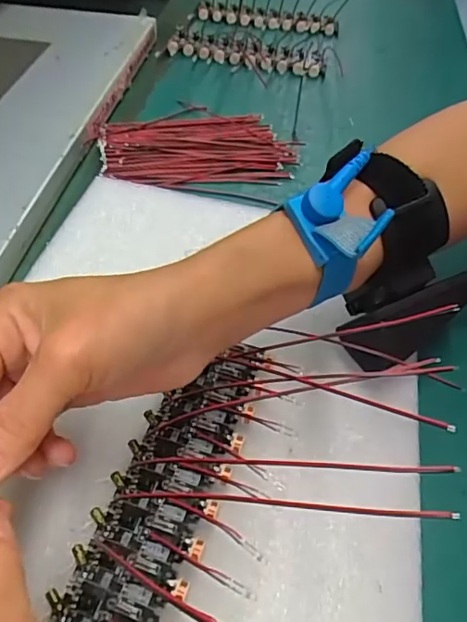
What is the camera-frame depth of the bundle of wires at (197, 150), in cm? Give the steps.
Edge pixels: (100, 153), (298, 145)
Real size parallel to the image plane ≈ 15.7 cm
Apparent size = √((298 - 100)² + (153 - 145)²) = 198 px
Focal length ≈ 530 px
Distance = focal length · real size / apparent size = 530 · 15.7 / 198 = 42.0 cm
